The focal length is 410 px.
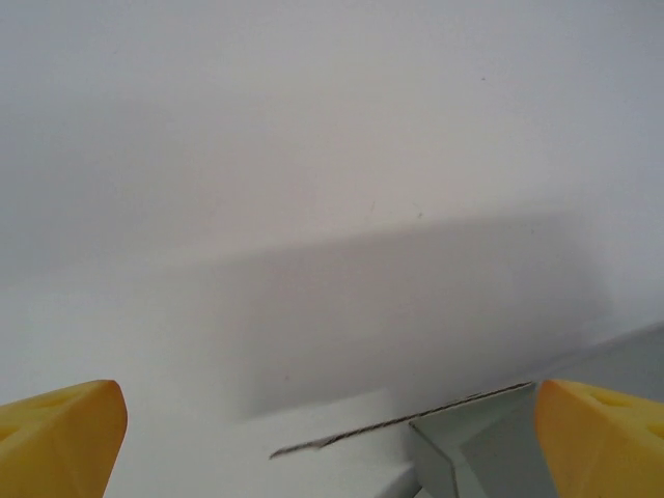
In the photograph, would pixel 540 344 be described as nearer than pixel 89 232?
No

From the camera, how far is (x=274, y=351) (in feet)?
0.801

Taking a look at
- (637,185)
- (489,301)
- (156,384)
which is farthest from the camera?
(637,185)

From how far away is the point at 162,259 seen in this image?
239 mm

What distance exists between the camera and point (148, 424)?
21.2 centimetres

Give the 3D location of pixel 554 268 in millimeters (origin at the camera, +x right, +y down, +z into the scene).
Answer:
(189, 16, 337)

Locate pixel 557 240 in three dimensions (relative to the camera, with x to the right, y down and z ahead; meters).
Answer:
(0.197, -0.008, 0.347)

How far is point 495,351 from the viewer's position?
294 mm

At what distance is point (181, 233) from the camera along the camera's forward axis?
0.810 feet

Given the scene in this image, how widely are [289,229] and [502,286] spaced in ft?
0.561

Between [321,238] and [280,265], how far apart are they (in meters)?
0.035

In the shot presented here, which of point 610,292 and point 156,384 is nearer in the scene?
point 156,384

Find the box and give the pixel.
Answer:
[488, 446]

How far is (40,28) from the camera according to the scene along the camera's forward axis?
257mm

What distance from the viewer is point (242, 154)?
275mm

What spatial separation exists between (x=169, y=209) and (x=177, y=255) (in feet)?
0.099

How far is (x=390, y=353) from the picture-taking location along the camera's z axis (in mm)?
268

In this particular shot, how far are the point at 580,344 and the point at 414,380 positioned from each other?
0.155 meters
